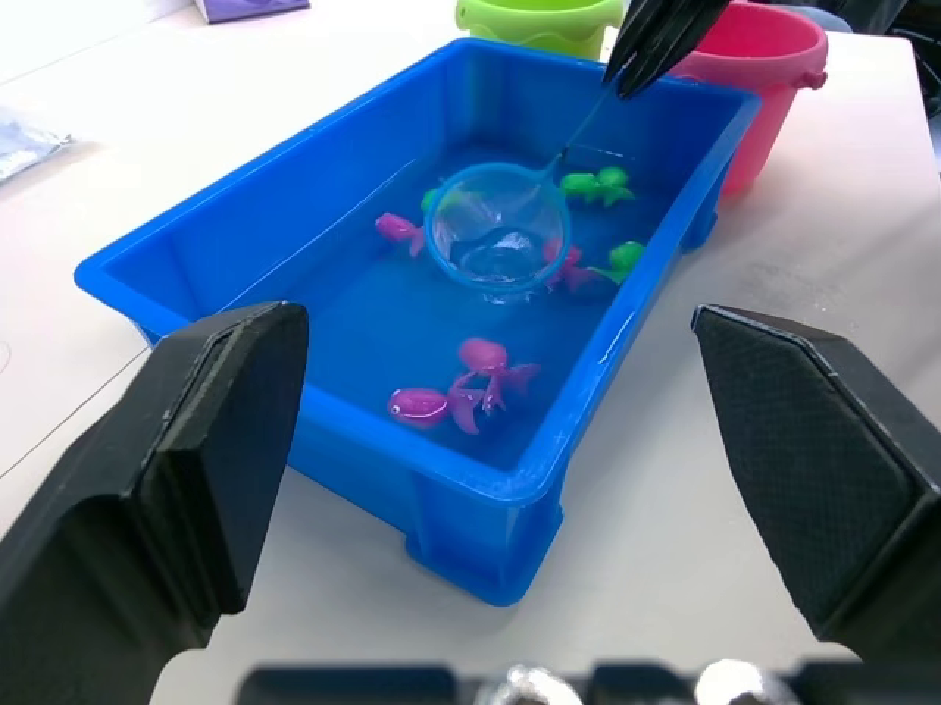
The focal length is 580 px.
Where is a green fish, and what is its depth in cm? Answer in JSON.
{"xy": [622, 257], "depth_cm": 31.0}
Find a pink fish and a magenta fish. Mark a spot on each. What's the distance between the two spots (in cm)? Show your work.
Pink fish: at (393, 228), depth ≈ 32.3 cm
Magenta fish: at (422, 410), depth ≈ 23.9 cm
Difference in the image plane ≈ 9.5 cm
Depth difference = 32.3 - 23.9 = 8.4 cm
Total distance = √(difference in the image plane² + depth difference²) = √(9.5² + 8.4²) = 12.7 cm
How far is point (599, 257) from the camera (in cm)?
32.5
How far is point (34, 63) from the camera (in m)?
0.546
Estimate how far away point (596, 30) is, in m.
0.400
